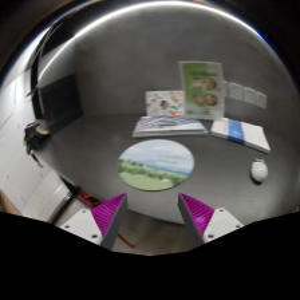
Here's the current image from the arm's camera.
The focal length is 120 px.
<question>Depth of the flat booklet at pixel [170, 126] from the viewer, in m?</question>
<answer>Roughly 0.506 meters</answer>
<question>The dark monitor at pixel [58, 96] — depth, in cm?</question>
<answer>Roughly 72.7 centimeters</answer>
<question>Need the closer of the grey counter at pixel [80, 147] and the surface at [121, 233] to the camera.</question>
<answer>The grey counter at pixel [80, 147]</answer>
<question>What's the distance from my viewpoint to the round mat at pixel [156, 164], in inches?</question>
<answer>Roughly 12.8 inches</answer>
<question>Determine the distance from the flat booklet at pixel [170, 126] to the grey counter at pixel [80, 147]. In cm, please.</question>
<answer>Roughly 41.1 centimeters</answer>
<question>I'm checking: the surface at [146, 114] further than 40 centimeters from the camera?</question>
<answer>Yes</answer>
